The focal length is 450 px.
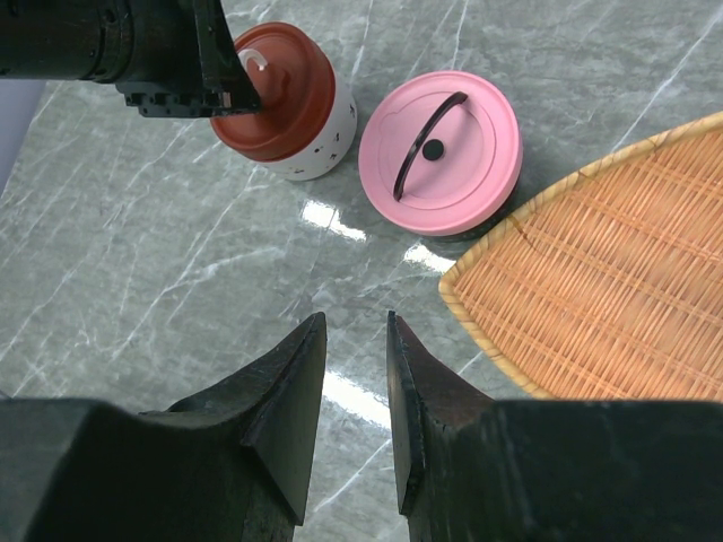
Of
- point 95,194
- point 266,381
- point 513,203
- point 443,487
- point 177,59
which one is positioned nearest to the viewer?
point 443,487

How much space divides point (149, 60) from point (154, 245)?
30.5 centimetres

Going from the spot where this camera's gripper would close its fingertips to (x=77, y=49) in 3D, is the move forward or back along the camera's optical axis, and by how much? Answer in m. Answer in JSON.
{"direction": "forward", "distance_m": 0.057}

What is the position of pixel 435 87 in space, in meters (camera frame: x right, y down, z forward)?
(0.049, -0.136, 0.332)

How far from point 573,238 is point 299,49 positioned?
26.7 centimetres

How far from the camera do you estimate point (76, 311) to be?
21.33 inches

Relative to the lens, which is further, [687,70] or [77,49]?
[687,70]

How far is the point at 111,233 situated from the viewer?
538 millimetres

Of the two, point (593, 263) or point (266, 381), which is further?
point (593, 263)

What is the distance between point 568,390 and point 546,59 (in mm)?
280

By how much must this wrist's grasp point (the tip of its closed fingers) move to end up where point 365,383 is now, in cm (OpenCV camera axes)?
(0.1, 8.5, 25.4)

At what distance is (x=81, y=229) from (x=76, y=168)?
8.6cm

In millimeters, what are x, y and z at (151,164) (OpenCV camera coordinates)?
(-261, -126, 529)

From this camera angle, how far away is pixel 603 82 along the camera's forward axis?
367mm

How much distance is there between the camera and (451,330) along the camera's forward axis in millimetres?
383

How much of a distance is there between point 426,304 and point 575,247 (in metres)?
0.130

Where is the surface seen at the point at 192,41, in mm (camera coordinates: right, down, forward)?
(-105, -135, 260)

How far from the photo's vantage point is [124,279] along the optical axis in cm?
52.1

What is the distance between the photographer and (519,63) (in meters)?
0.393

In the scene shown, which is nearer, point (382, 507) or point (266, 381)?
point (266, 381)

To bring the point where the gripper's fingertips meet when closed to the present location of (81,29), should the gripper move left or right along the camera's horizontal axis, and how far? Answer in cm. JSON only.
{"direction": "left", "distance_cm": 12.9}

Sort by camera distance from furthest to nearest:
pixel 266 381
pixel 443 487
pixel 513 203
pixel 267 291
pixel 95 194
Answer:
pixel 95 194 → pixel 267 291 → pixel 513 203 → pixel 266 381 → pixel 443 487

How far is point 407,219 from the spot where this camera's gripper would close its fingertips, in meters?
0.194

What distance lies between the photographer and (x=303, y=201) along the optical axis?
45.0 centimetres

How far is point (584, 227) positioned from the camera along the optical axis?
342 millimetres

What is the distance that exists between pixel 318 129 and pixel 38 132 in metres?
0.488

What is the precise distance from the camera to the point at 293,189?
0.457m
